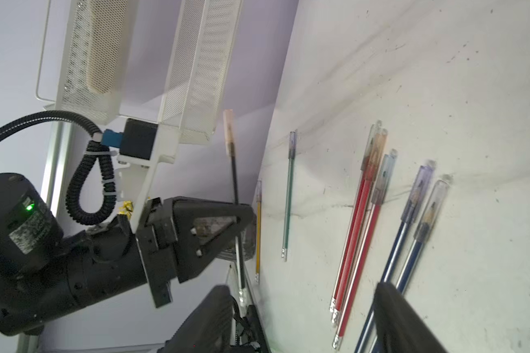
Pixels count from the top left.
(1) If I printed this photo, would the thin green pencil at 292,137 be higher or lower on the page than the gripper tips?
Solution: Higher
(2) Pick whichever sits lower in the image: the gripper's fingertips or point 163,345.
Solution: Point 163,345
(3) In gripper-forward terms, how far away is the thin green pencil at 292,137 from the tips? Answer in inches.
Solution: 15.4 inches
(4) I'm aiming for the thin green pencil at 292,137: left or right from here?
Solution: Left
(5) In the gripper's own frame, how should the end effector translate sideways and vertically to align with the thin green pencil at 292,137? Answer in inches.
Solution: Left 0.7 inches, then down 5.1 inches
